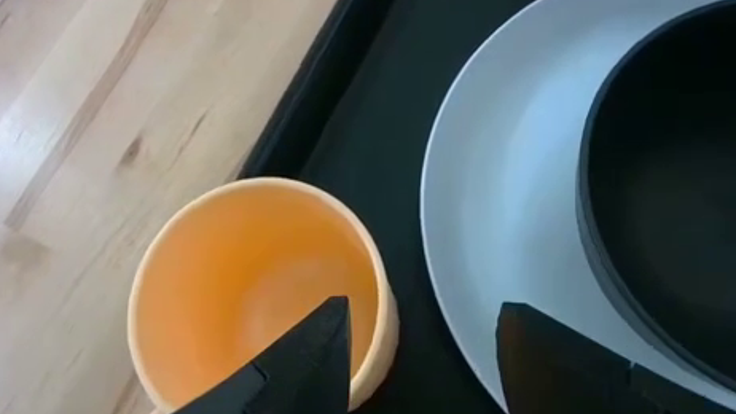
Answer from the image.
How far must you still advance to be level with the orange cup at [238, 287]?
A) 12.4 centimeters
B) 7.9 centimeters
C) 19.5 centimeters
A)
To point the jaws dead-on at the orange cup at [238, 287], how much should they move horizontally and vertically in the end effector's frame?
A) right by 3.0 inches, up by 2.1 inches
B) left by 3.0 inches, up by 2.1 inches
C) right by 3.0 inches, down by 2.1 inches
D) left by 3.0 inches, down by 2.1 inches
D)
